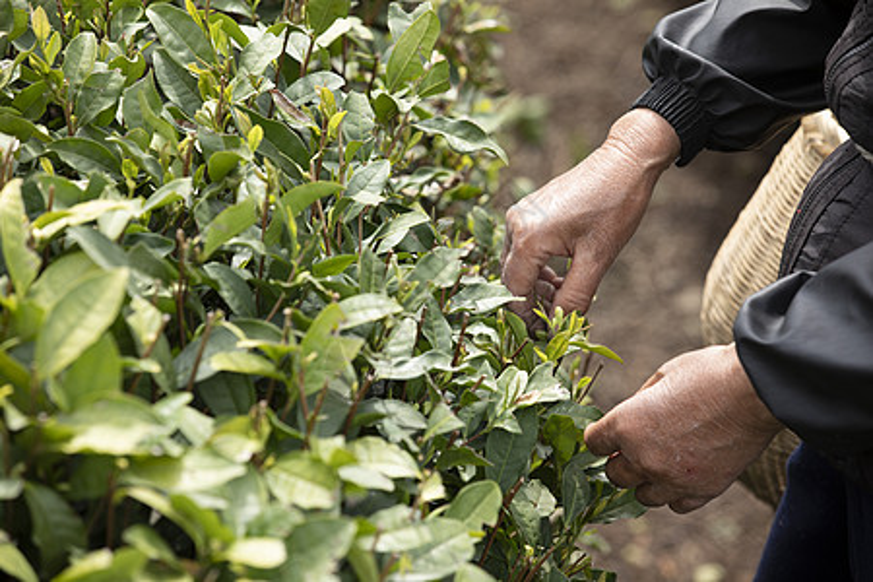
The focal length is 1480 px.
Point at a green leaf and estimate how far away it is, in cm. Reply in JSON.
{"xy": [80, 321], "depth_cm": 74.0}
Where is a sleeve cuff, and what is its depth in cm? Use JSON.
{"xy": [678, 115], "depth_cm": 113.2}
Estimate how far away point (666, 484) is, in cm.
98.5
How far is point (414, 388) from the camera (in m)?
0.894
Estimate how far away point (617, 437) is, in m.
0.961
